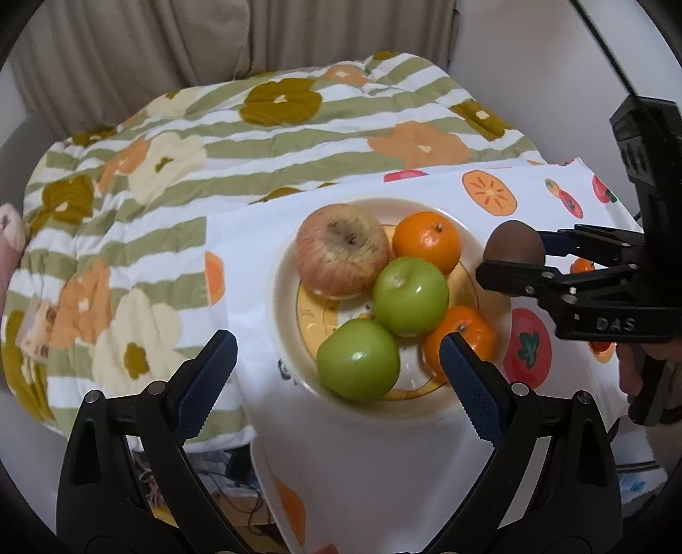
1. Compute the depth of the spot at (410, 125) in camera coordinates.
1. 134 cm
2. 269 cm
3. 67 cm
3
2. Distance of the spot at (180, 162) relative to the spot at (373, 479)?
1. 74 cm
2. 161 cm
3. 109 cm
1
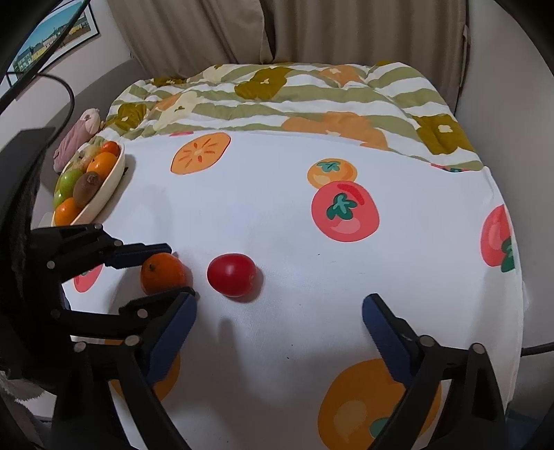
3. Compute the depth of the spot at (132, 250) in camera coordinates.
1. 60 cm
2. 29 cm
3. 14 cm
3
4. Distance of the spot at (227, 134) relative to the spot at (384, 341)?
1. 28 cm
2. 51 cm
1
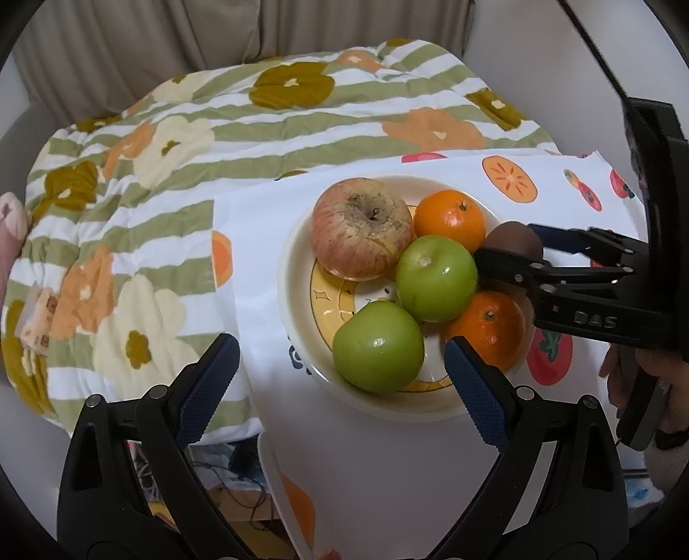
5. Compute the depth of the spot at (138, 159) in camera coordinates.
1. 123 cm
2. 54 cm
3. 82 cm
2
6. Distance of the spot at (280, 227) relative to the spot at (339, 158)?
1. 62 cm
2. 22 cm
3. 102 cm
4. 37 cm
4
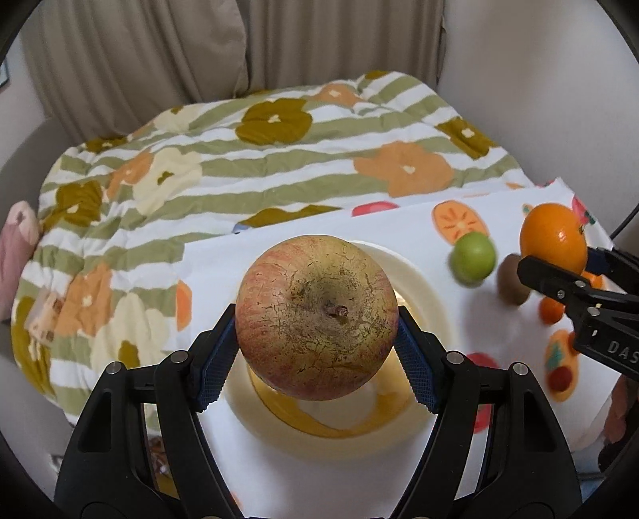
7. Compute the depth of the spot at (253, 349) in camera coordinates.
1. 8 cm
2. 37 cm
3. 17 cm
4. 4 cm
1
8. Distance of the spot at (253, 349) relative to the spot at (435, 304)?
1. 32 cm
2. 17 cm
2
